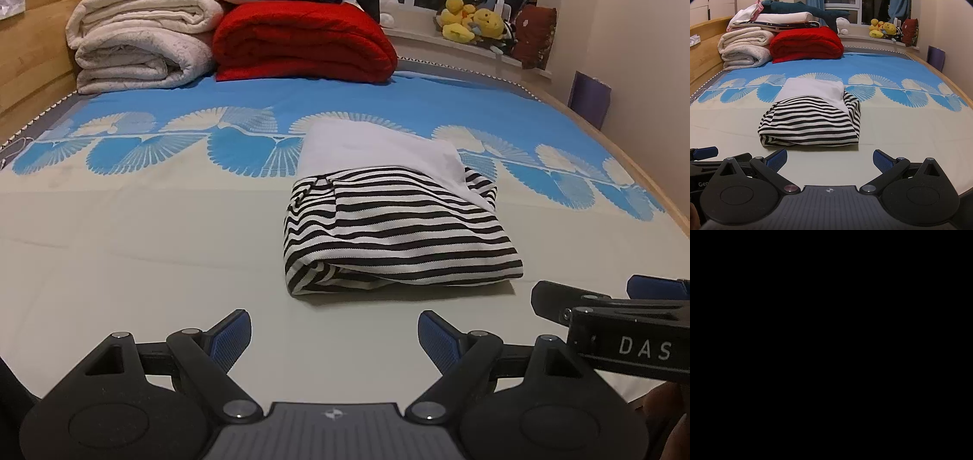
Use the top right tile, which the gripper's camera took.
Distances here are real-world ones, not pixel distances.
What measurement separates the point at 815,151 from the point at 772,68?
0.769m

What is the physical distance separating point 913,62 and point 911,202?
1354 mm

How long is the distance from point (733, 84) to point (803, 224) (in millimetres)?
940

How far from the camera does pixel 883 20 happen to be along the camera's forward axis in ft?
5.196

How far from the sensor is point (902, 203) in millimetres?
42

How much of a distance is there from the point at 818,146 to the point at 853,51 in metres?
1.085

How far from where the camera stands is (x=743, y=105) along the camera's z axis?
49.6 cm

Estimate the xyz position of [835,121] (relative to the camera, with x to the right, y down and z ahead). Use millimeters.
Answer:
(11, 4, 324)

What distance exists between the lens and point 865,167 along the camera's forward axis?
0.949ft

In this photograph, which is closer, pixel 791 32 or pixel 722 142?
pixel 722 142

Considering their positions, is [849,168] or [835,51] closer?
[849,168]

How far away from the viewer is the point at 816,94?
392 millimetres

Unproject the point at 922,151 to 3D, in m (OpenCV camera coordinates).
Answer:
(0.269, 0.093, 0.309)

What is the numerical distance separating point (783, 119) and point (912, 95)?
581 millimetres

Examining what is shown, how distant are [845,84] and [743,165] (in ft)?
1.925

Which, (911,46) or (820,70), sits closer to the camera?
(820,70)

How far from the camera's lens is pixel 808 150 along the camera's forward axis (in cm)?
32.8

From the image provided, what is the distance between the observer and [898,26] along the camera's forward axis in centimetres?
134.4

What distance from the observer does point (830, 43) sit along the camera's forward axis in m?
0.844

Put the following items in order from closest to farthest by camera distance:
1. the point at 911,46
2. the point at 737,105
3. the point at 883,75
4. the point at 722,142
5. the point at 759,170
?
the point at 759,170 < the point at 722,142 < the point at 737,105 < the point at 883,75 < the point at 911,46

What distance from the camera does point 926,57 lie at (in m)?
1.102

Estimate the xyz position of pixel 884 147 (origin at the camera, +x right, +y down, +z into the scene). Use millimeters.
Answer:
(146, 77, 331)

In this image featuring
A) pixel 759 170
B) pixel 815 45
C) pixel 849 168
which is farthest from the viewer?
pixel 815 45
